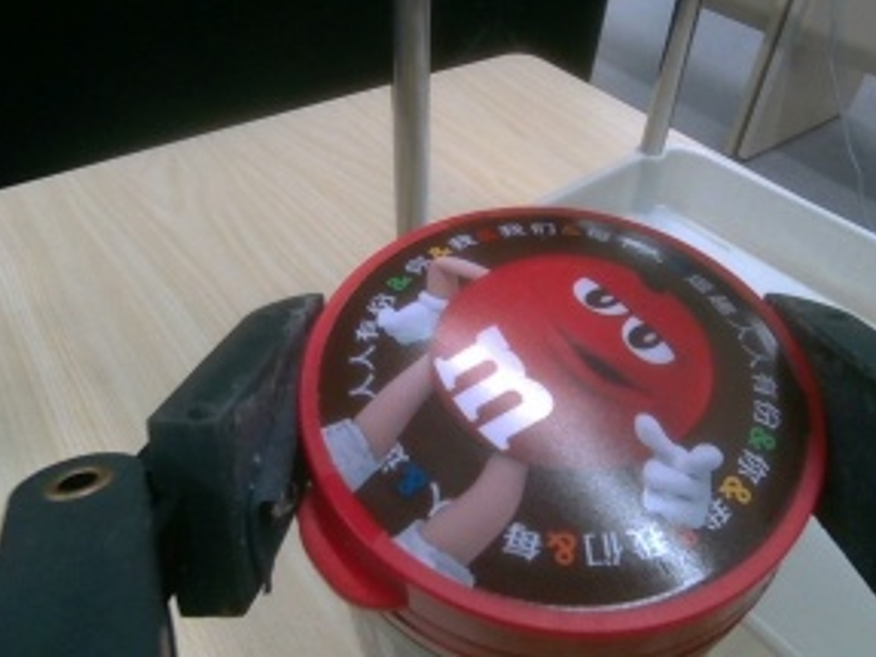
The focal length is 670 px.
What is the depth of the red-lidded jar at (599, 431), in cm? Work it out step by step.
Real span ≈ 6.3 cm
Opposite edges: (304, 428), (823, 435)
Apparent span = √((823 − 304)² + (435 − 428)²) = 519 px
Distance from the camera = focal length × real span / apparent span = 670 × 6.3 / 519 = 8.1 cm
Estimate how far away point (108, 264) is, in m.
0.371
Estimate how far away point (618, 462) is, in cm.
7.6
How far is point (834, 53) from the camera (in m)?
1.637
